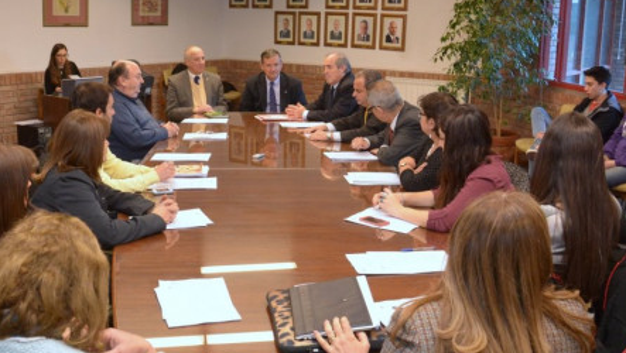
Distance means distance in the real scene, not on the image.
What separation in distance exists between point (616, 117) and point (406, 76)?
3327 millimetres

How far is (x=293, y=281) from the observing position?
7.63 feet

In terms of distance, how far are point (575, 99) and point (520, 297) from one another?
6492 mm

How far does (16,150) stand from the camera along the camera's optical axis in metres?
2.15

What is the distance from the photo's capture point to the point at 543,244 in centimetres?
152

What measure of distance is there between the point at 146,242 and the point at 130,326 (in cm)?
75

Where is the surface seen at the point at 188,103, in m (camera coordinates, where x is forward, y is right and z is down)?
(6.32, -1.10, -0.65)

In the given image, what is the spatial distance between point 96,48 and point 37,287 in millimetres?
8139

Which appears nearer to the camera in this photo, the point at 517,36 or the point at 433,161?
the point at 433,161

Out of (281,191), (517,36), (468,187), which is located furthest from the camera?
(517,36)

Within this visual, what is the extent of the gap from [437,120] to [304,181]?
0.74 metres

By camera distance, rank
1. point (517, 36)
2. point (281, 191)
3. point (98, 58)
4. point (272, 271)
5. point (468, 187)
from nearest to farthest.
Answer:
point (272, 271)
point (468, 187)
point (281, 191)
point (517, 36)
point (98, 58)

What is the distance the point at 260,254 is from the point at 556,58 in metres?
6.57

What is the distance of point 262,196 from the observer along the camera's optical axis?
3371 mm

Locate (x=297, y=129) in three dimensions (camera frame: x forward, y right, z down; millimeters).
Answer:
(5444, -119, -359)

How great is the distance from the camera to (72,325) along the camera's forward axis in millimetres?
1355

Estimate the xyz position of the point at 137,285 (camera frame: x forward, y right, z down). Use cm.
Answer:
(227, -56, 35)

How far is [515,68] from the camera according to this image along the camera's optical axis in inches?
311

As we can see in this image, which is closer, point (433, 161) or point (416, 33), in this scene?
point (433, 161)

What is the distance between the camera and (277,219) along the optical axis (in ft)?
9.83

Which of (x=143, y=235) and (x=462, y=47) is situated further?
(x=462, y=47)

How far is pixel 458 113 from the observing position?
9.81 ft

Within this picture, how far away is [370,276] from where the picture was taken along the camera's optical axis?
2.40m
